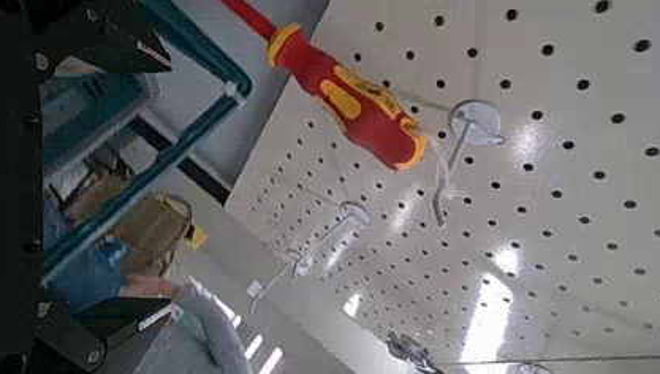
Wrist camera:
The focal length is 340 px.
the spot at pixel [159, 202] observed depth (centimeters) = 193.5
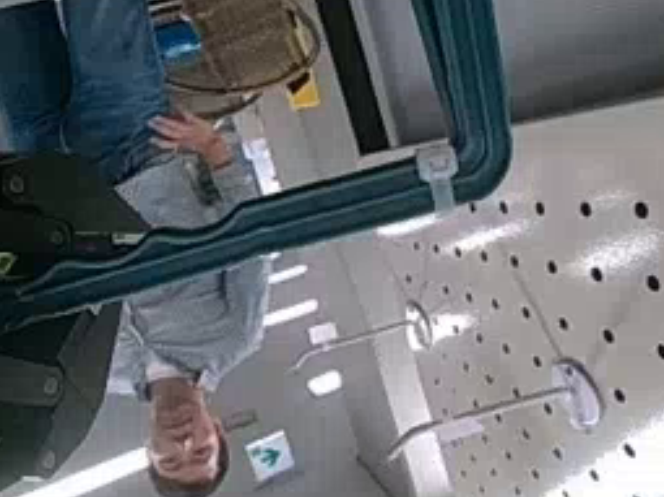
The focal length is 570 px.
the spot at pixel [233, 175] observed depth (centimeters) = 141.8
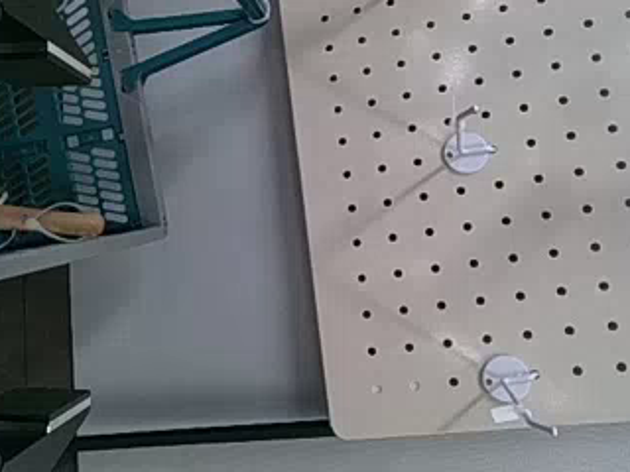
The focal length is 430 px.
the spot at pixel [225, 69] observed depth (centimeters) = 42.1
